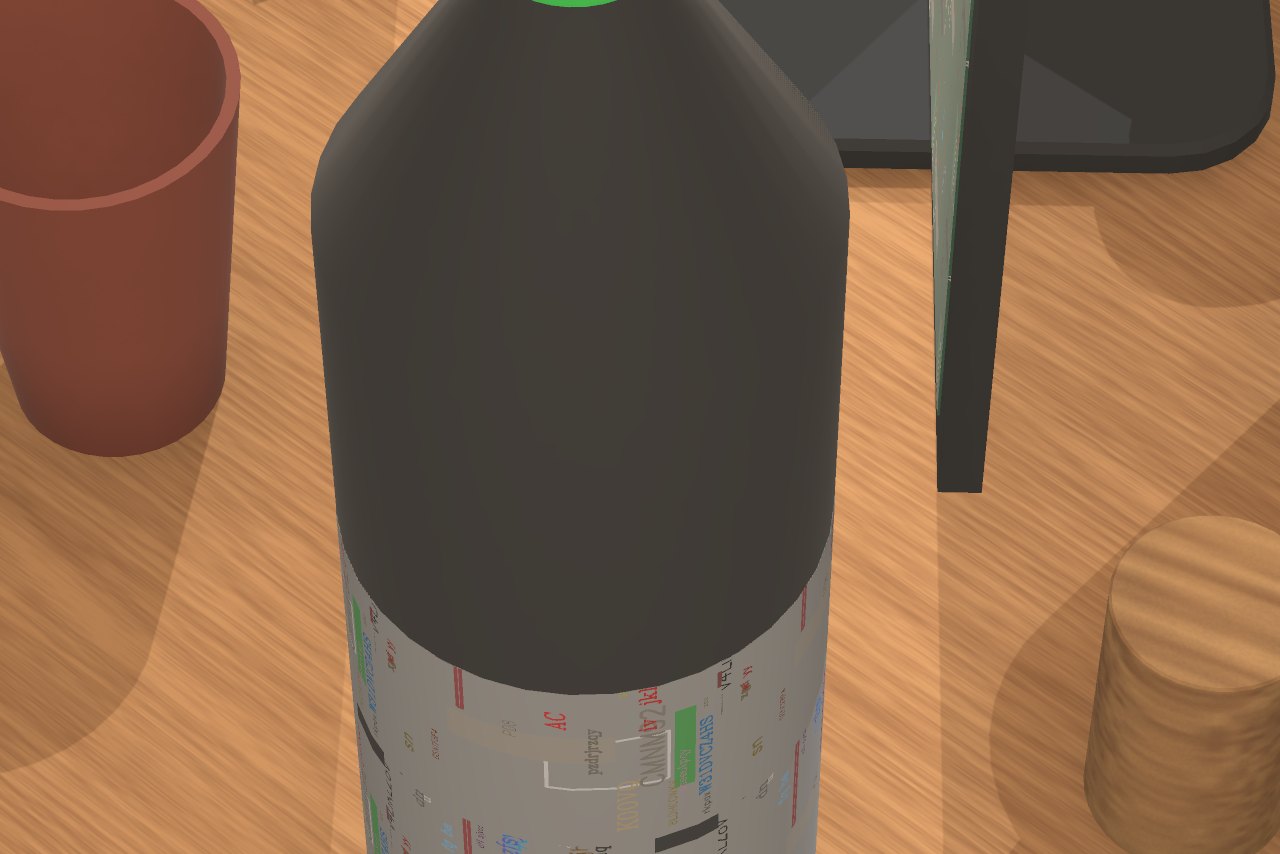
I'm checking: pixel [1028, 466] further than 55 cm from the camera? Reply YES or NO.
YES.
Estimate the distance between the camera and the cup at [125, 260]. Give it in centimeters. Number only.
93.6
From the camera's viewpoint, is pixel [11, 376] closer in than pixel [632, 546]? Reply YES or NO.
NO.
Please identify which of pixel [668, 459] and pixel [1244, 651] is nearest the camera.
pixel [668, 459]
Is pixel [830, 726] nearer to the camera than pixel [400, 470], or the other way round?
pixel [400, 470]
Distance of pixel [830, 726] relative to the cup at [125, 260] (centimeters)? Number only.
17.7
